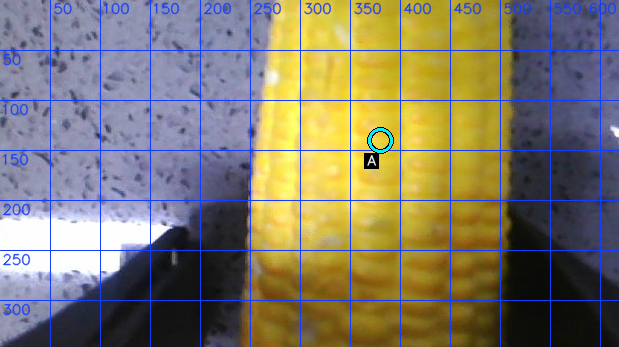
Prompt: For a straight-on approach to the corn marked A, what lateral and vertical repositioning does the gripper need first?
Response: Move 0.5 cm right and 3.8 cm up.

